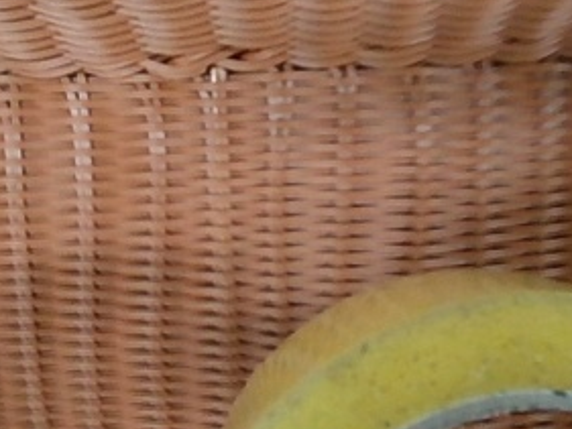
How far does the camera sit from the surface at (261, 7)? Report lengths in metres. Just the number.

0.230

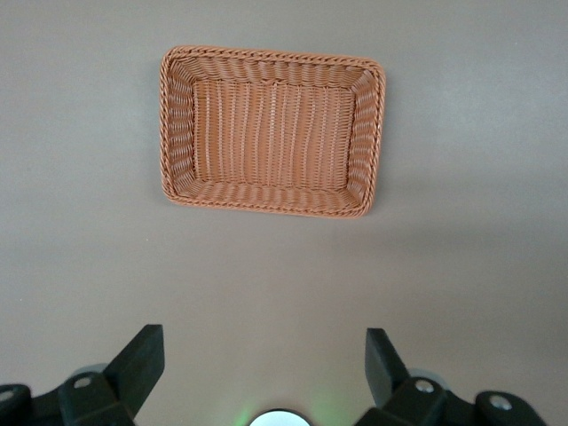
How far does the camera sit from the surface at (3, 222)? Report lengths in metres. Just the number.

0.652

